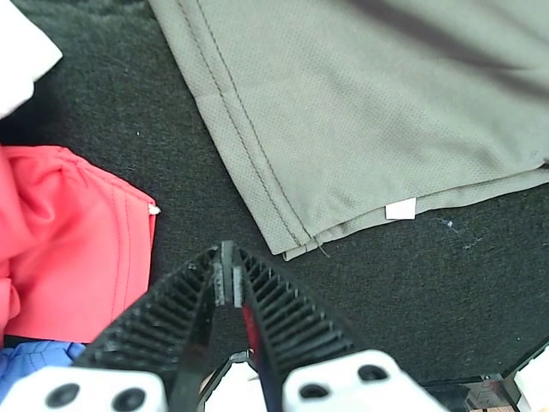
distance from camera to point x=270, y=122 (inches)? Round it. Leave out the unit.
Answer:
7
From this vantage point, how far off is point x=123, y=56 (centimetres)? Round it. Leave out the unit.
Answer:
15
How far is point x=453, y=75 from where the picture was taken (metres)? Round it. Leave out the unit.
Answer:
0.17
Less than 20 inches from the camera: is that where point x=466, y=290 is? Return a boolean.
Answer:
True
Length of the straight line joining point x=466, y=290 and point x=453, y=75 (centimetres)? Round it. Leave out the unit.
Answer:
13
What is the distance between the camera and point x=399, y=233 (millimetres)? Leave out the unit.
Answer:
205
